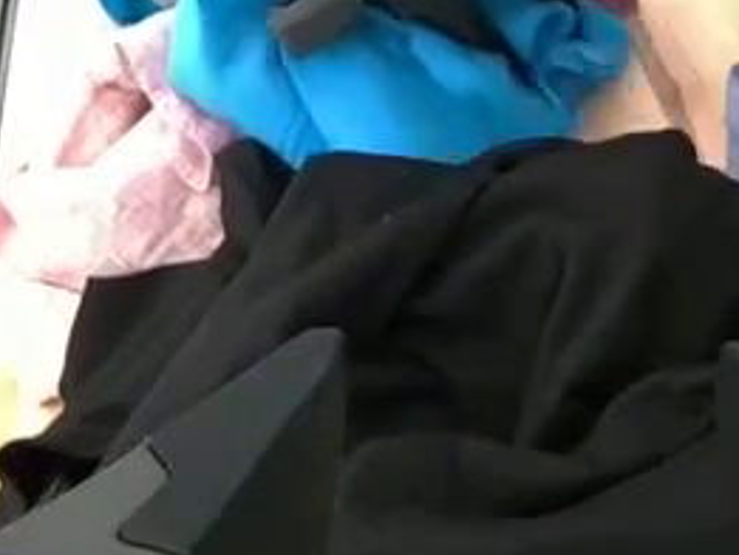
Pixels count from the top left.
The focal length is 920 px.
depth from camera for pixel (x=496, y=545)
[centimeters]

23.0

I want to know how far pixel (x=508, y=120) is from the camera. [centimeters]

35.6

What's the z-distance of pixel (x=457, y=304) from the camera in centimeters?

26.2

Is pixel (x=579, y=191) in excess of 58 cm from the lens? Return a boolean.

false

Is it pixel (x=256, y=513) or pixel (x=196, y=117) that's farther from the camera?

pixel (x=196, y=117)

